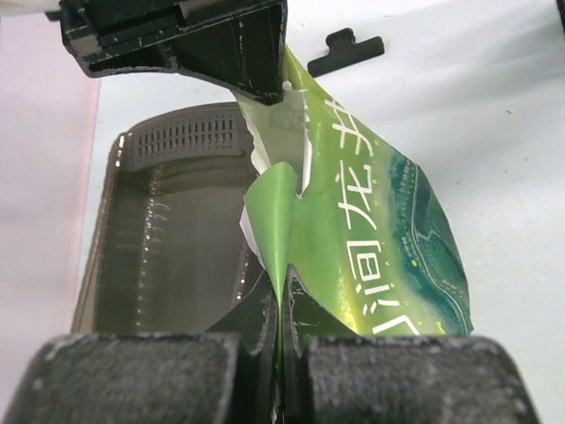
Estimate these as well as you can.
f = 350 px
<question>Do you think the spot at pixel column 118, row 41 or the spot at pixel column 392, row 38 is closer to the camera?</question>
<answer>the spot at pixel column 118, row 41</answer>
<question>Do you think the spot at pixel column 78, row 223 or the spot at pixel column 487, row 324 is closer to the camera?</question>
<answer>the spot at pixel column 487, row 324</answer>
<question>Do you think the spot at pixel column 340, row 56 or the spot at pixel column 525, row 228 is closer to the camera?</question>
<answer>the spot at pixel column 525, row 228</answer>
<question>Could you tell me how far apart the spot at pixel column 116, row 257 and the spot at pixel column 118, row 41 really are?</question>
<answer>about 38.7 centimeters</answer>
<question>Give me the depth of the spot at pixel column 116, row 257.</question>
<answer>about 47.6 centimeters</answer>
